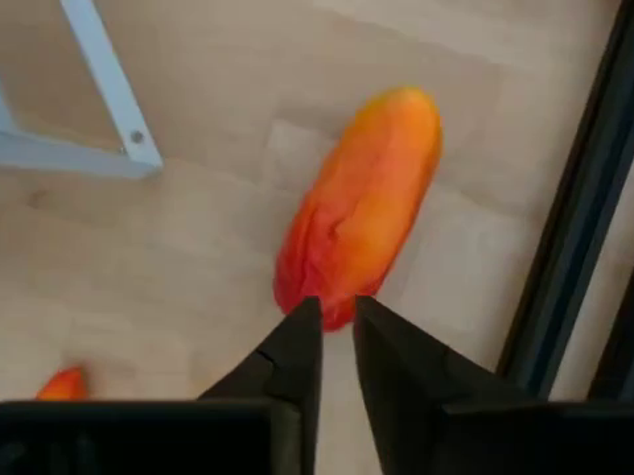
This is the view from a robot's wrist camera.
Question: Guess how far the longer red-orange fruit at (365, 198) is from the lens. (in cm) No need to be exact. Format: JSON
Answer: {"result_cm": 18}

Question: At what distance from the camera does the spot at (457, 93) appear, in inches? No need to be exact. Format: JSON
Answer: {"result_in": 9}

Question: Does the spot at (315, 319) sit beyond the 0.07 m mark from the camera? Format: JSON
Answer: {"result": true}

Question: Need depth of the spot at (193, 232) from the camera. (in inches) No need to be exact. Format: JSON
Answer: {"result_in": 9}

